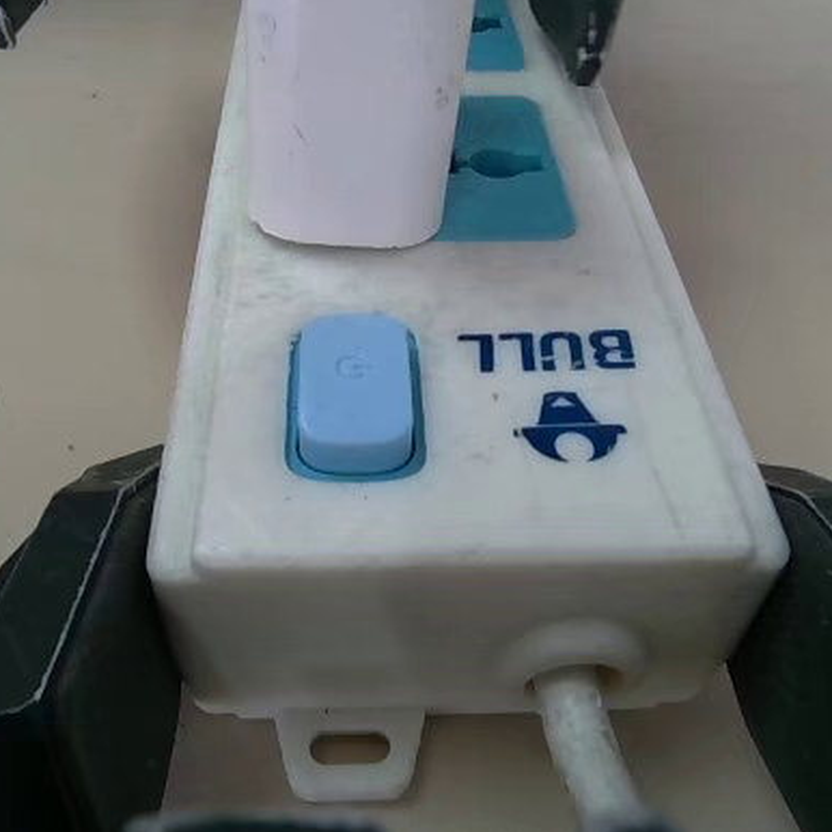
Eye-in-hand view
(1) Can you estimate how wide the small blue switch actually is? Answer in meters.
Solution: 0.012 m
(2) Please report the distance between the lens and the small blue switch. Answer in meters.
Solution: 0.078 m
